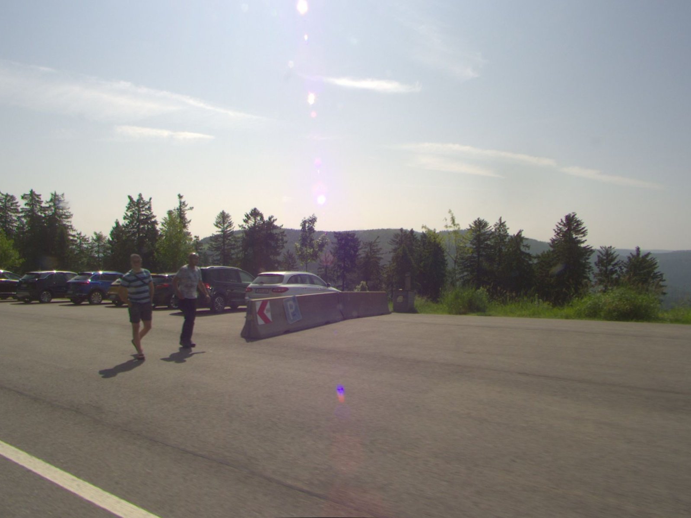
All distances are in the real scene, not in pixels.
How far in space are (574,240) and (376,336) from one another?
79.1 meters

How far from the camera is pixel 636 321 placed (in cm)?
1364

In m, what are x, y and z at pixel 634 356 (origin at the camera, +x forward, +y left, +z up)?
(7.43, -4.91, -1.61)

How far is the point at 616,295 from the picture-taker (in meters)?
14.5

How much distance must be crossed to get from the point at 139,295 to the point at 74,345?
2.46 metres

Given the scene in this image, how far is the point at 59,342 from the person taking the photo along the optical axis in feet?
27.9

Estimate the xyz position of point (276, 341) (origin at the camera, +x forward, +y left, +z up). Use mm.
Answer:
(8769, 1448, -1659)

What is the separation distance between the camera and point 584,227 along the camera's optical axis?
78573mm

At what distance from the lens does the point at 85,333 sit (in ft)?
32.1

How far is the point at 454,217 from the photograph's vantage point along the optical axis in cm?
1866

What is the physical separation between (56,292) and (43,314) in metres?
8.78

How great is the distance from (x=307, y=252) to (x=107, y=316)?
9.79 m

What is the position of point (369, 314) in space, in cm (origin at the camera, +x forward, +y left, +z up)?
(1436, -80, -180)

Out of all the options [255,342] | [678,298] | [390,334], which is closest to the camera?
[255,342]

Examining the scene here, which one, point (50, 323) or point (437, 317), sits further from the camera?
point (437, 317)

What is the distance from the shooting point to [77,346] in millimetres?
8158

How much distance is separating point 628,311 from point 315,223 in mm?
13106

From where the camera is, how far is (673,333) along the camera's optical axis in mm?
10360

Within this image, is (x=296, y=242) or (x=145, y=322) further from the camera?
(x=296, y=242)

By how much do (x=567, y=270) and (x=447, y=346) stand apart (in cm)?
7775

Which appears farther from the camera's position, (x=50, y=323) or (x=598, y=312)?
(x=598, y=312)

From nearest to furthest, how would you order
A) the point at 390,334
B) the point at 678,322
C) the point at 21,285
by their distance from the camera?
the point at 390,334 → the point at 678,322 → the point at 21,285

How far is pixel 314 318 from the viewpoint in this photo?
11.2 metres
